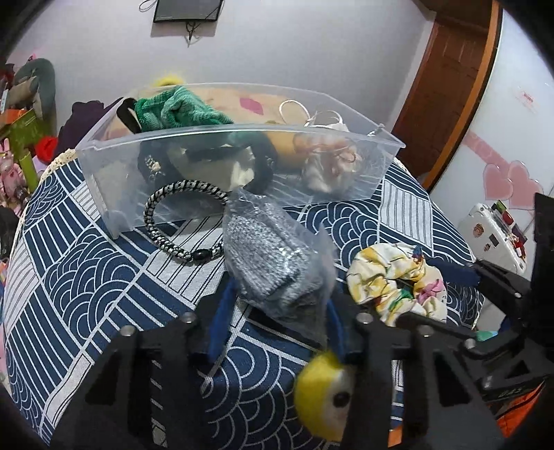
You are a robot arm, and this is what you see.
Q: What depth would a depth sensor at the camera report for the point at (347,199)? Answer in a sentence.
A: The range from the camera to the point at (347,199) is 203 mm.
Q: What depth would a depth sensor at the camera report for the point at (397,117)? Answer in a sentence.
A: The range from the camera to the point at (397,117) is 1823 mm.
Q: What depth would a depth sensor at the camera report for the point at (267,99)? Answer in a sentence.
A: The range from the camera to the point at (267,99) is 249 mm.
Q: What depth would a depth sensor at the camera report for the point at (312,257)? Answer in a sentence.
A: The range from the camera to the point at (312,257) is 96 mm.
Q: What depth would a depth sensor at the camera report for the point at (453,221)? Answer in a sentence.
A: The range from the camera to the point at (453,221) is 931 mm.
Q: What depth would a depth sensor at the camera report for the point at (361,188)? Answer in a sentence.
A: The range from the camera to the point at (361,188) is 195 mm.
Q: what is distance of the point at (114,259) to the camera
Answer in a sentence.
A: The z-distance from the camera to the point at (114,259) is 116 mm.
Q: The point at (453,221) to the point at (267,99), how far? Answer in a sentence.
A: Going straight from the point at (453,221) to the point at (267,99) covers 1256 mm.
